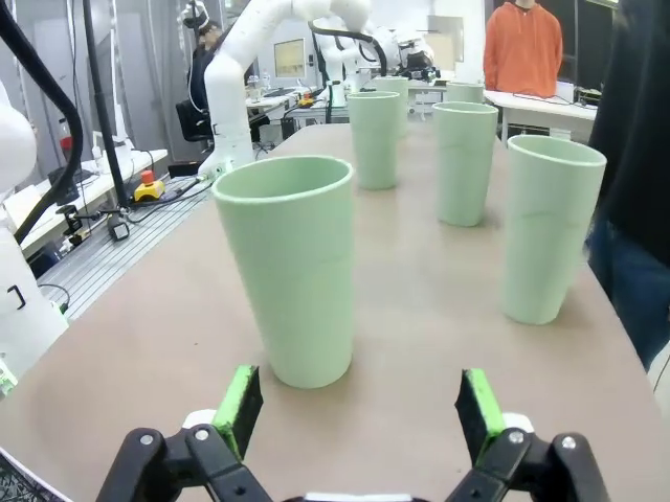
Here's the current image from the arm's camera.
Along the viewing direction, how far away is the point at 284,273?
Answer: It's about 22.3 centimetres away.
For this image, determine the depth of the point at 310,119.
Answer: About 271.8 centimetres.
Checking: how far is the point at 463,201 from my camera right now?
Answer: Estimated at 48.5 centimetres.
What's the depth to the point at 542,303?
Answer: 31.0 centimetres, roughly.
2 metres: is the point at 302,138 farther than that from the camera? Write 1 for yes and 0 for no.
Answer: 0
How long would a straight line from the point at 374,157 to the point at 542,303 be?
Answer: Estimated: 39.3 centimetres.
